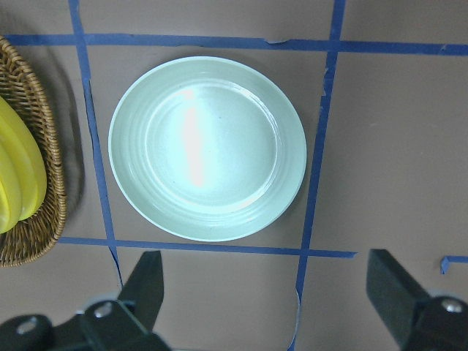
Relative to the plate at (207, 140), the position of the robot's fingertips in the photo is lower.
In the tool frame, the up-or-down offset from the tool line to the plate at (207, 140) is 32 mm up.
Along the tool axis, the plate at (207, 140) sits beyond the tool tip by 204 mm.
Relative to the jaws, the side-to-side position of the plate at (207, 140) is 49 mm left.
